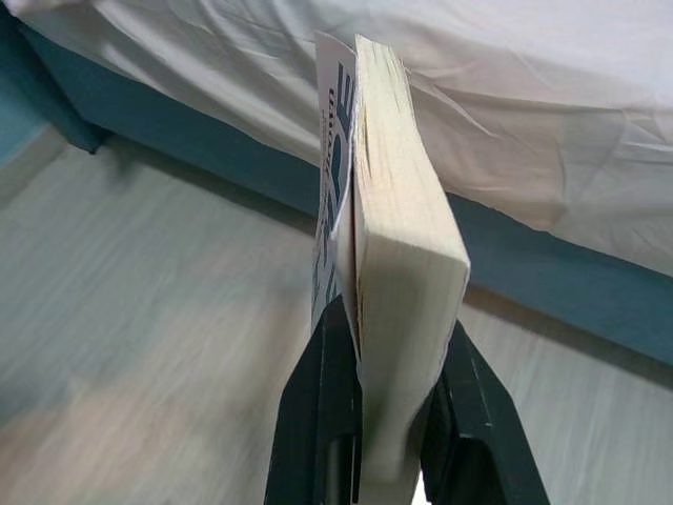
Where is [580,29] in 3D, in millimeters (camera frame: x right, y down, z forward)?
(206, -186, 361)

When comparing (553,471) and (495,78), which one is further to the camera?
(553,471)

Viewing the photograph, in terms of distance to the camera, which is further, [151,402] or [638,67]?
[151,402]

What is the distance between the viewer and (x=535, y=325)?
0.716m

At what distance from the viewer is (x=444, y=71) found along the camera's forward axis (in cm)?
37.5

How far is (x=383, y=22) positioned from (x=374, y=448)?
0.387 meters

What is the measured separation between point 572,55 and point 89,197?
0.878 metres

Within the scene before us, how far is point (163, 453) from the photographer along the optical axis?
635 mm

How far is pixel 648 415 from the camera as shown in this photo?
65.0 cm

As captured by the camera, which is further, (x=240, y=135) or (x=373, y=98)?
(x=240, y=135)

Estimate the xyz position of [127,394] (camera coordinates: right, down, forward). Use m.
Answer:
(-0.339, 0.233, 0.680)

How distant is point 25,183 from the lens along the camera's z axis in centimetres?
87.4

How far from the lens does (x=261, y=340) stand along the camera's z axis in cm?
71.4

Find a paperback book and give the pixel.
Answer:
(393, 199)

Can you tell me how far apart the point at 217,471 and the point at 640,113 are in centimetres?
66.3

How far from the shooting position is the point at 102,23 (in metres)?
0.498

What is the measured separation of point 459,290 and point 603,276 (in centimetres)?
50.4

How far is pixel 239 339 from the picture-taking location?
0.716 meters
